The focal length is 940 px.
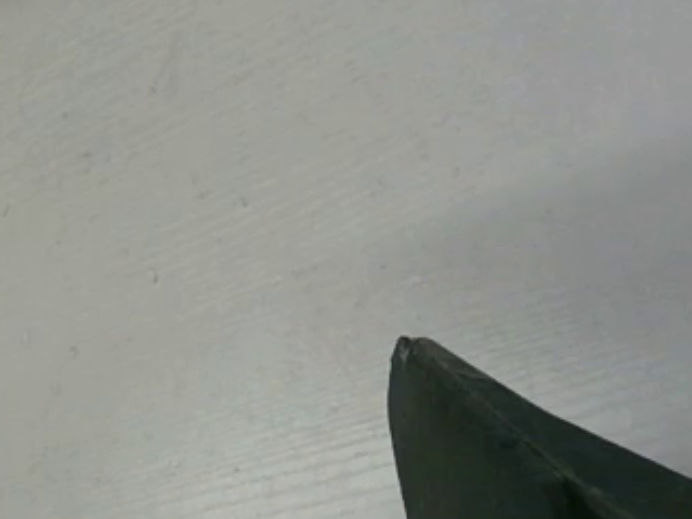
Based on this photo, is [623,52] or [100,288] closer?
[623,52]

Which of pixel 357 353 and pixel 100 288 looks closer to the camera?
pixel 357 353

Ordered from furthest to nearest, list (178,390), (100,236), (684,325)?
(100,236), (178,390), (684,325)

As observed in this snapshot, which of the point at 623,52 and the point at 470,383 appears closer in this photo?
the point at 470,383

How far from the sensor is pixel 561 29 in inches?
11.00

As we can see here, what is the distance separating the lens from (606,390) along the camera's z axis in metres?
0.252

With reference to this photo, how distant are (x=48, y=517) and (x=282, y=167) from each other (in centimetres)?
13.6

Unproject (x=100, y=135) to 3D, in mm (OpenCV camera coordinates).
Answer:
(-88, -44, 325)

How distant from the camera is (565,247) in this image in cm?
26.4

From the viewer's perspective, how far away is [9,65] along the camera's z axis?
1.141ft

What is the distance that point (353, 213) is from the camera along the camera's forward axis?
11.25 inches

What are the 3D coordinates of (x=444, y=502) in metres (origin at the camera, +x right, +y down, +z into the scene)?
(0.012, 0.030, 0.121)

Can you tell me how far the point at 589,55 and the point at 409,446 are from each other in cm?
17.0

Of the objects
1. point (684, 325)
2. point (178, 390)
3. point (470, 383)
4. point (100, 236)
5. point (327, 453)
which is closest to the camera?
point (470, 383)

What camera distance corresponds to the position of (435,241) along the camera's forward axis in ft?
0.904

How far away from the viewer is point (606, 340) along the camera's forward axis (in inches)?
10.02

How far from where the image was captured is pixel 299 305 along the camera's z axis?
11.17 inches

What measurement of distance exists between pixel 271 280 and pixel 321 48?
0.077 m

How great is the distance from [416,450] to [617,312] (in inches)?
5.31

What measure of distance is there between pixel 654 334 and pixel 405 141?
0.088 metres

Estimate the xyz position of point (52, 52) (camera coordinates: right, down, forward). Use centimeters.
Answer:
(-11.1, -7.8, 34.2)

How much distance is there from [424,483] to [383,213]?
0.518ft

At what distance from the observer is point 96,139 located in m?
0.325
